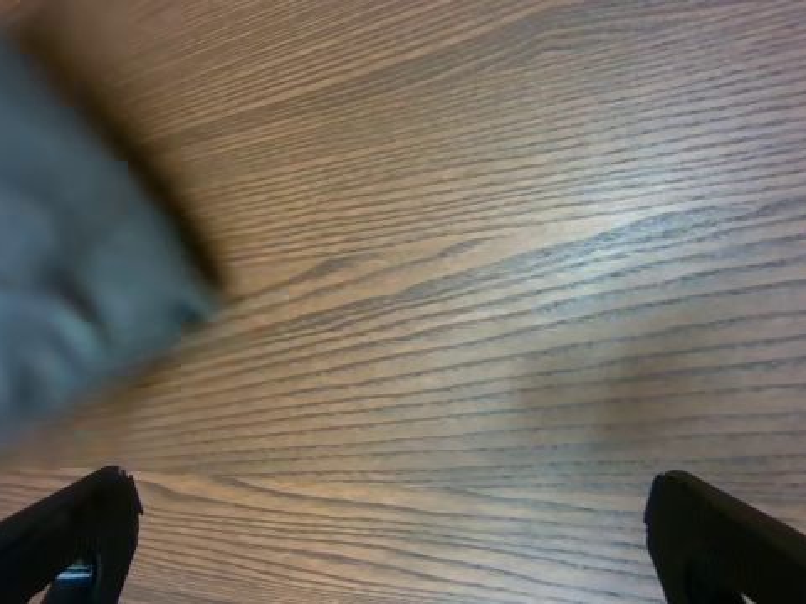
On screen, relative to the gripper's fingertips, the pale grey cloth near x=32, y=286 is higher.
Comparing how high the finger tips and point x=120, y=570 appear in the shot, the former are higher.
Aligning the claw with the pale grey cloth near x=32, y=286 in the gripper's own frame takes 19.5 cm to the left and 4.4 cm down.
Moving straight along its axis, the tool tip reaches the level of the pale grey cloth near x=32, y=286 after 19.6 cm.
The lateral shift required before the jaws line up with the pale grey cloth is 19.5 cm to the left.
